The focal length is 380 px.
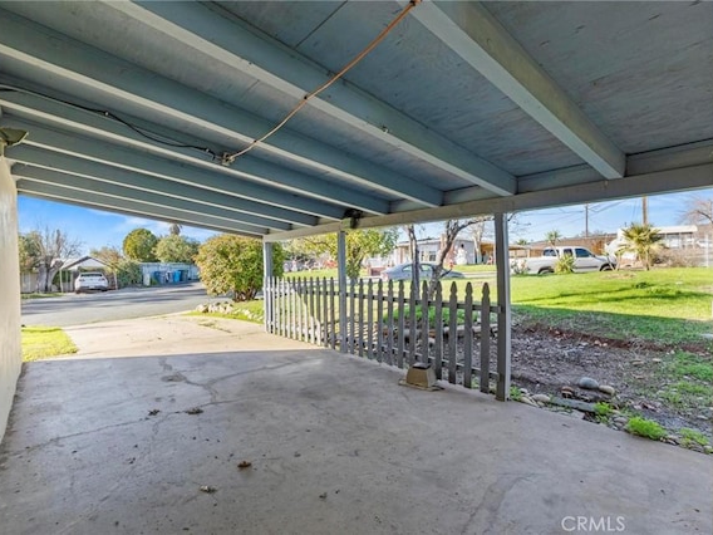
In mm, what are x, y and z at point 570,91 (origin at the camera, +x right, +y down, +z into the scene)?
(1271, -1050, 2291)

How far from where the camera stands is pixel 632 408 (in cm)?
393

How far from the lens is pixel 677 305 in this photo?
28.4ft

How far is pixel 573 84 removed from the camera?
2232 mm

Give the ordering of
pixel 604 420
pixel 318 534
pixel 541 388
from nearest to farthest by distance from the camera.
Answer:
1. pixel 318 534
2. pixel 604 420
3. pixel 541 388

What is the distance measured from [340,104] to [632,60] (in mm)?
1564

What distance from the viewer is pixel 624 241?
13.0m

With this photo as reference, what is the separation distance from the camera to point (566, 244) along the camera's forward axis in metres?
19.4

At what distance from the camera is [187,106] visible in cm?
256

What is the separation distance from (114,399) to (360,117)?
3.73 m

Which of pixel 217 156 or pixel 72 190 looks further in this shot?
pixel 72 190

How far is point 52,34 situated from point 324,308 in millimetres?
4976

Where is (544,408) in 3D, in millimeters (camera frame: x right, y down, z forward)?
(1817, 1370, 3733)

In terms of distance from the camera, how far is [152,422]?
329cm

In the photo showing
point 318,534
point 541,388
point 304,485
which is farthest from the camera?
point 541,388

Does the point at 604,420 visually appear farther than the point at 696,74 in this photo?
Yes

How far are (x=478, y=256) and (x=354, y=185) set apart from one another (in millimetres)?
12268

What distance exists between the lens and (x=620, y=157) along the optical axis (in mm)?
3152

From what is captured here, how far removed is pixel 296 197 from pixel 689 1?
14.3 ft

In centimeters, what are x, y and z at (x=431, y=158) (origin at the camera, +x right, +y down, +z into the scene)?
(60, -87, 306)

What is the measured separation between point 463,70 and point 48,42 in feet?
7.65

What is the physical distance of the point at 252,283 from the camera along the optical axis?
1256 centimetres

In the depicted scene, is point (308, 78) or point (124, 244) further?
point (124, 244)
